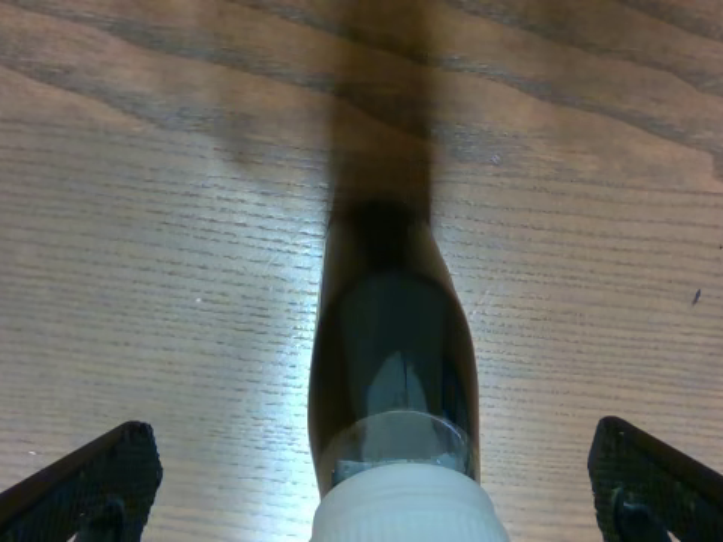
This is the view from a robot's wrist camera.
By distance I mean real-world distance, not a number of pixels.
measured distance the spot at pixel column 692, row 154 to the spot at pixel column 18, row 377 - 0.239m
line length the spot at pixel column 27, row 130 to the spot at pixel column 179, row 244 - 0.053m
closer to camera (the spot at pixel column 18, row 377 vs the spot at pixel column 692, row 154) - the spot at pixel column 692, row 154
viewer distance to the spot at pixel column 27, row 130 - 0.140m
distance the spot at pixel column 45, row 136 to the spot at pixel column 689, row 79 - 0.186m
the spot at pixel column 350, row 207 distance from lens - 0.152m
